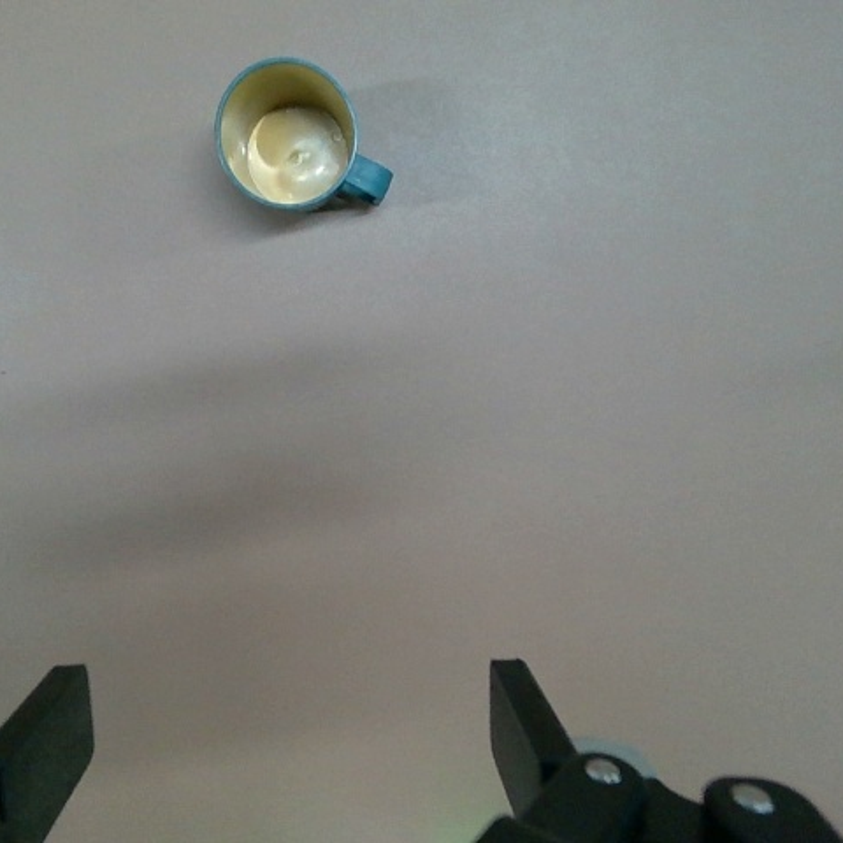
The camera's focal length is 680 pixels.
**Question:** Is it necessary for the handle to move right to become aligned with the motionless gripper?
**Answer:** nope

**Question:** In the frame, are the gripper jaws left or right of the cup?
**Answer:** right

